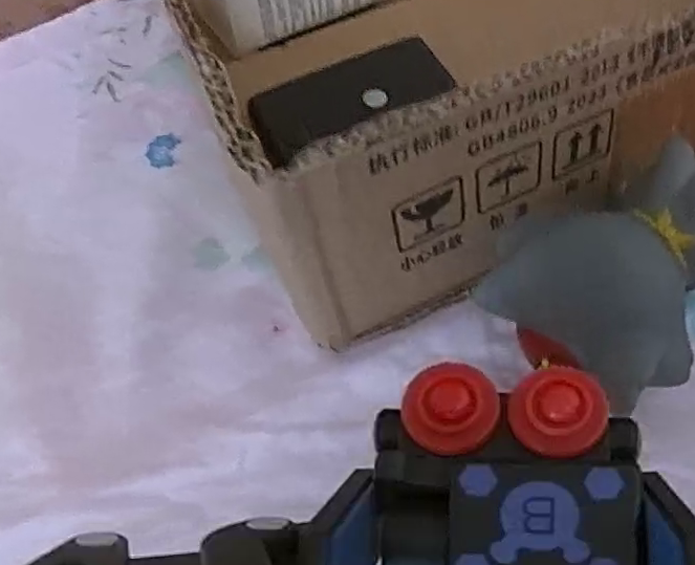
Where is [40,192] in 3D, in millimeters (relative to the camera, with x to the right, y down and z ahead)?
(-121, -35, 288)

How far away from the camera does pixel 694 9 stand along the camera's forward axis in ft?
0.605

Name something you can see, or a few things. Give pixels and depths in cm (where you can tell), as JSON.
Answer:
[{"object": "cardboard box", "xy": [622, 123], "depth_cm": 20.5}, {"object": "grey plush toy", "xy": [612, 281], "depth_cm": 18.3}, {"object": "black block", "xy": [348, 106]}]

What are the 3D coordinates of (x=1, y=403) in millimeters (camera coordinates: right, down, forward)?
(-113, 37, 232)

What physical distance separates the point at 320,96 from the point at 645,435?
150mm

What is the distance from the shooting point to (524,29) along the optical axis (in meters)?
0.283

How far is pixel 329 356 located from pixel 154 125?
133 mm

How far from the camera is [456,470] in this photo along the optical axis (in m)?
0.134

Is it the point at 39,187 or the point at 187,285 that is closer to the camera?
the point at 187,285

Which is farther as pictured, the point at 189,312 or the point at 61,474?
the point at 189,312

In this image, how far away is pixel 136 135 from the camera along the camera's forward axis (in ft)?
0.983

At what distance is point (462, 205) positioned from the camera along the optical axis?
0.661 feet

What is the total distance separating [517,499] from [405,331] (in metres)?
0.103

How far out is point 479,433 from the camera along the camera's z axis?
14.0cm

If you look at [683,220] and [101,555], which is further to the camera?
[683,220]

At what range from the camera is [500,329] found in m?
0.224

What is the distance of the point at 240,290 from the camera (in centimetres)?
24.7

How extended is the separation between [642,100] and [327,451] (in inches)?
5.11
